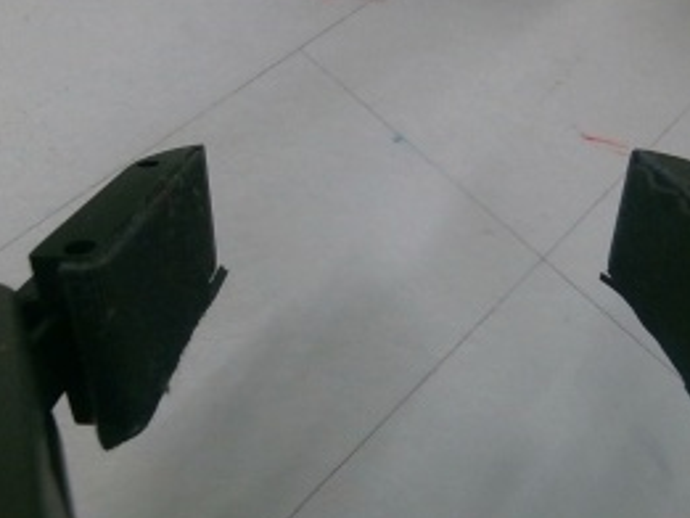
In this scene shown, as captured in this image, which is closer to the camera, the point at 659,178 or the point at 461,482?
the point at 659,178

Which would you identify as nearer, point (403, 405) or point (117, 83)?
point (403, 405)

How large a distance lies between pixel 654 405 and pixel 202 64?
5.80 inches

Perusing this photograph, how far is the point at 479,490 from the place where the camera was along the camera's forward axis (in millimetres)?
119

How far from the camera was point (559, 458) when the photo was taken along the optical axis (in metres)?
0.12

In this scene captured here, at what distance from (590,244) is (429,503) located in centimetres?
7.4

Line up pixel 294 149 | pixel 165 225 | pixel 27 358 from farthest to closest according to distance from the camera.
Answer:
pixel 294 149 → pixel 165 225 → pixel 27 358

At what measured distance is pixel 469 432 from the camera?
0.12m

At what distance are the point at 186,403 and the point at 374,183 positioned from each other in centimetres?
7.0

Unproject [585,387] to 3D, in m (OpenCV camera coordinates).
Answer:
(0.054, 0.029, 0.128)

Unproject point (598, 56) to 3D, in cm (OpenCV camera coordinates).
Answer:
(7.7, -6.1, 16.7)

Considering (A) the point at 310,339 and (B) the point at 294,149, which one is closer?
(A) the point at 310,339

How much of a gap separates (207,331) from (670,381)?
106 millimetres

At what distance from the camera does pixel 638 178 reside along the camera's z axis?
9.0 cm

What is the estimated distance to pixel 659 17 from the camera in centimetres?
17.4

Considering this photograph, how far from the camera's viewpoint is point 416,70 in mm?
165

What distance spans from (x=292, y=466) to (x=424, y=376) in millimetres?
34

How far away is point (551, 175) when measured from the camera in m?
0.15

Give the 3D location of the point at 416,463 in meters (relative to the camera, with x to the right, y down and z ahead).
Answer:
(0.015, 0.043, 0.122)

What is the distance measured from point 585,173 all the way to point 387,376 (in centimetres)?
7.7

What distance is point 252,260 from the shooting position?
0.462ft

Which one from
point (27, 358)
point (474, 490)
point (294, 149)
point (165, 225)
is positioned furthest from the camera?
point (294, 149)

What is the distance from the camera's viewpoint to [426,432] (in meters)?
0.12
